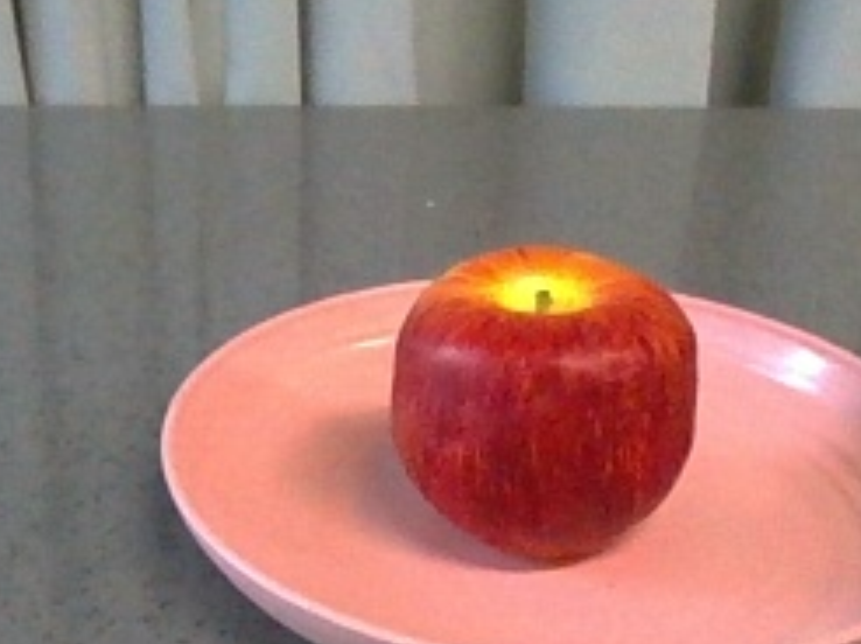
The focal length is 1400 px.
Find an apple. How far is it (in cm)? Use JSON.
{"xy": [540, 372], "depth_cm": 29.8}
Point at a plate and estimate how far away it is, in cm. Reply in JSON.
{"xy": [820, 512], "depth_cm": 35.2}
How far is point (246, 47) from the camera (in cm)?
69.5
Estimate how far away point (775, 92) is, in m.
0.743
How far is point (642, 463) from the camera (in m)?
0.312
